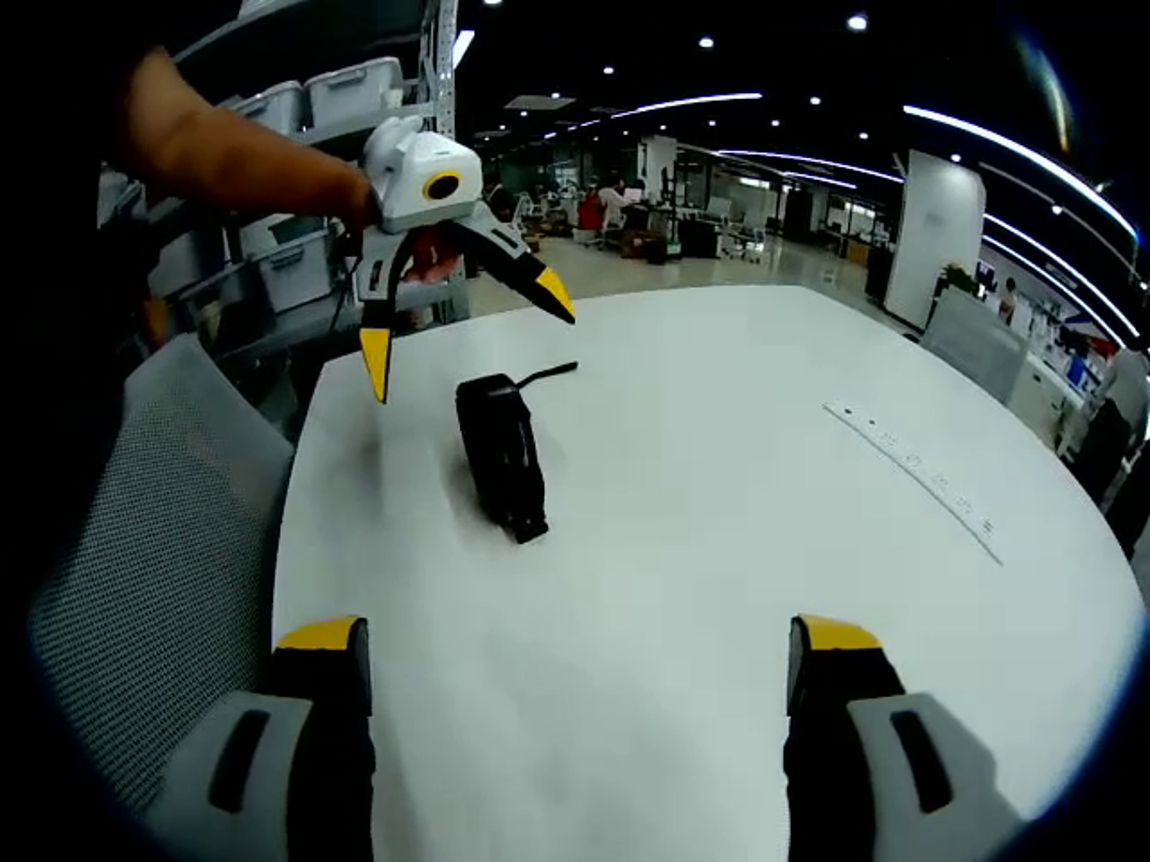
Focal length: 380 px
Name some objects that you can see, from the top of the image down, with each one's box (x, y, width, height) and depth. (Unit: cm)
1. white pillar: [636, 135, 41, 64]; 485.7 cm
2. white plastic storage bin: [253, 230, 79, 82]; 88.4 cm

